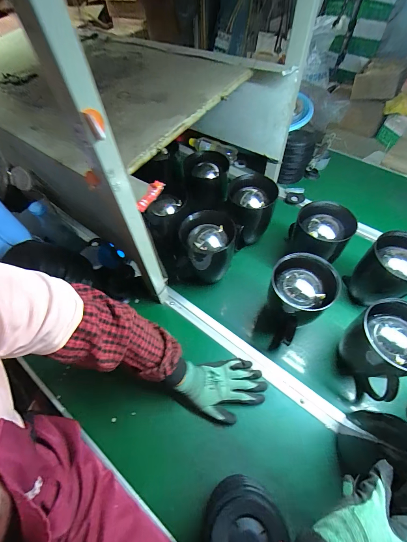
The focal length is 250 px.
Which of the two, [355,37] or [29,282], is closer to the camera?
[29,282]

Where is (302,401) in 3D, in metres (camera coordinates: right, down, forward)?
(0.208, 0.277, 0.536)

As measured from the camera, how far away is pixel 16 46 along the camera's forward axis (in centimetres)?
64.3

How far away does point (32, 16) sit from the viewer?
21.4 centimetres

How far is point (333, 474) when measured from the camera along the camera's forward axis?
1.532 feet

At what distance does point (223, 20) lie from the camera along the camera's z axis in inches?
31.34

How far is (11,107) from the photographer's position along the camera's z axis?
0.619 metres

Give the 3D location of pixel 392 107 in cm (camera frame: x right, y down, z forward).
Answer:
(123.9, -107.1, 166.2)

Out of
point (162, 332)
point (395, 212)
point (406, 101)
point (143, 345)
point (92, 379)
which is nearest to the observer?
point (143, 345)

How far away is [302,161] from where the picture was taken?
2.647ft

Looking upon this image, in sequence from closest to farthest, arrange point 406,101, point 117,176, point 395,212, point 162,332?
point 117,176
point 162,332
point 395,212
point 406,101

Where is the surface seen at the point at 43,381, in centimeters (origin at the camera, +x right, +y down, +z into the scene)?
(-36.1, 25.0, 57.4)

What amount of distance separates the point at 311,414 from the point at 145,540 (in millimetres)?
361

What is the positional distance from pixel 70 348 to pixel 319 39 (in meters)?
2.048

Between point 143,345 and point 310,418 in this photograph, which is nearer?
point 143,345

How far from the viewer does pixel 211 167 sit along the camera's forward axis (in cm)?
70.8

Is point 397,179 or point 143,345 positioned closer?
point 143,345

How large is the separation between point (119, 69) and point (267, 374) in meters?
0.818

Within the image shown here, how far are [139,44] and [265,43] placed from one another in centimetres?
114.8

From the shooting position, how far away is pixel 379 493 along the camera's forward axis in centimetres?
31.9

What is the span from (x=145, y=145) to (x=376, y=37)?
2.080 meters

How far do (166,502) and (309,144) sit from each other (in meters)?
0.943

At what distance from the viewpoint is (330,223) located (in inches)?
22.96
